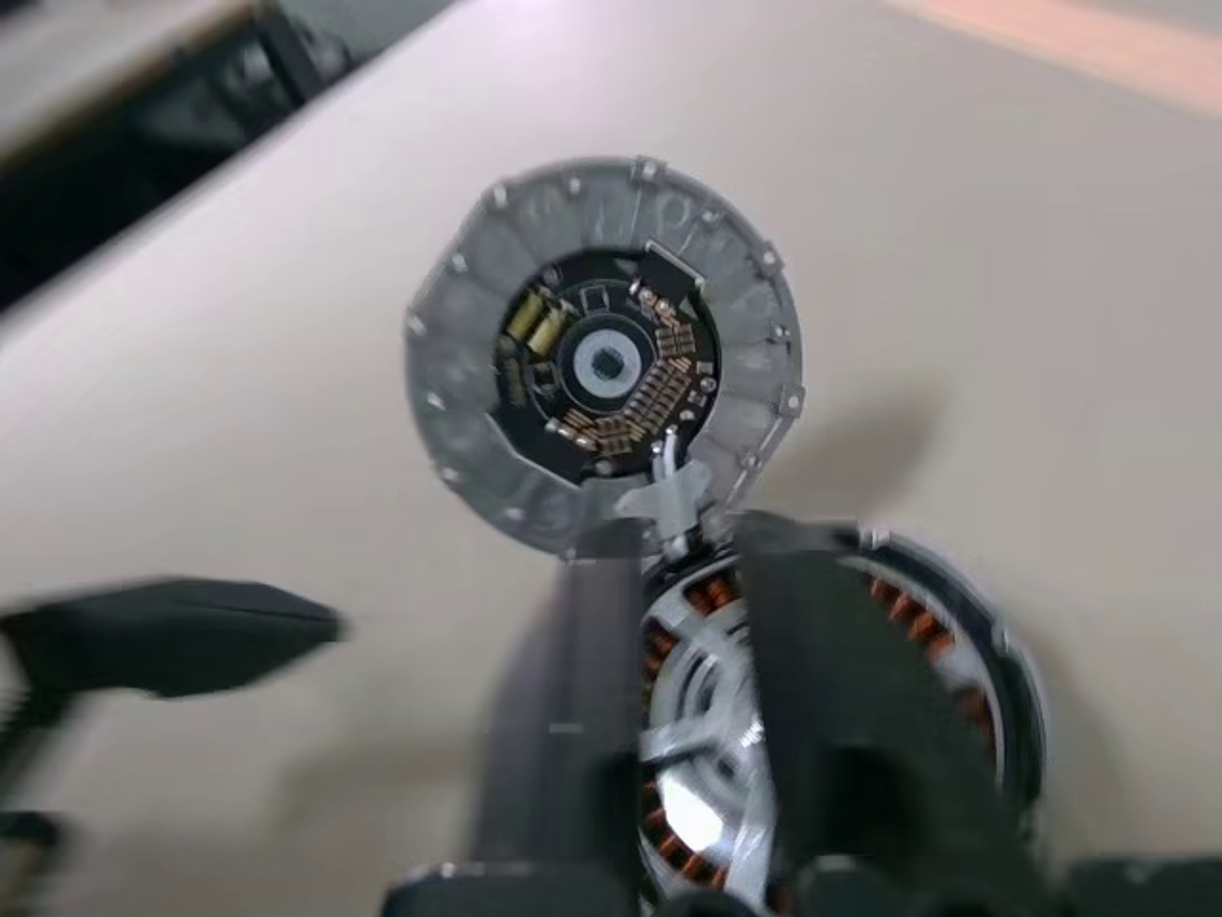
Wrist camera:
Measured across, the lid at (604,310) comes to 76 millimetres.
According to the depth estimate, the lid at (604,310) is 145 millimetres from the camera.
